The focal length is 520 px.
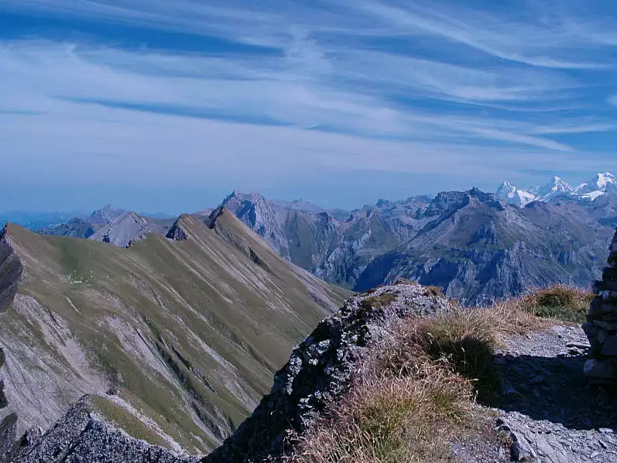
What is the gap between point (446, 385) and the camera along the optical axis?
1013 cm

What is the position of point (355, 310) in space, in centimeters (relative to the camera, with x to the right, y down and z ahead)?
(139, 223, 1482)

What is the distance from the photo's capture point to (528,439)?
29.7ft

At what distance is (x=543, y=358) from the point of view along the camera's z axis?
1267 centimetres

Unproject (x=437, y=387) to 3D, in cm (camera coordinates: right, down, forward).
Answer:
(249, 298, 992)

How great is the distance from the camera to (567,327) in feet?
50.1

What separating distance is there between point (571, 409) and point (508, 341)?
320cm

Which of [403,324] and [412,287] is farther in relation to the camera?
[412,287]

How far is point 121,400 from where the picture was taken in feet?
250

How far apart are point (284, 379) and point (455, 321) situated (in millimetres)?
5209

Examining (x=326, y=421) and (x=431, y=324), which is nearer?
(x=326, y=421)

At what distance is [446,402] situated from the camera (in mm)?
9742

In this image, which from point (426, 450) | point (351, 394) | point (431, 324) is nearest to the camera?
point (426, 450)

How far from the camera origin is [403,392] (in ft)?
31.0

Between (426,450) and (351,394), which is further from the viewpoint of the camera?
(351,394)

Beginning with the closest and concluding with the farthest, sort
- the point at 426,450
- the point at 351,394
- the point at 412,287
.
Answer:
the point at 426,450
the point at 351,394
the point at 412,287

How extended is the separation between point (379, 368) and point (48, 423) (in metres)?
71.8

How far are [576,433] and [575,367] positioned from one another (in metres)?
3.01

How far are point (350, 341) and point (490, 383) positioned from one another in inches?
157

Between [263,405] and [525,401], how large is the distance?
26.7 ft

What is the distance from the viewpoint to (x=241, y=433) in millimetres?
16745

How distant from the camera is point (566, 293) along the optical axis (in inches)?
724

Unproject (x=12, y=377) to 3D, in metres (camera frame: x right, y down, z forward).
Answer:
(-41.73, 20.66, 81.25)
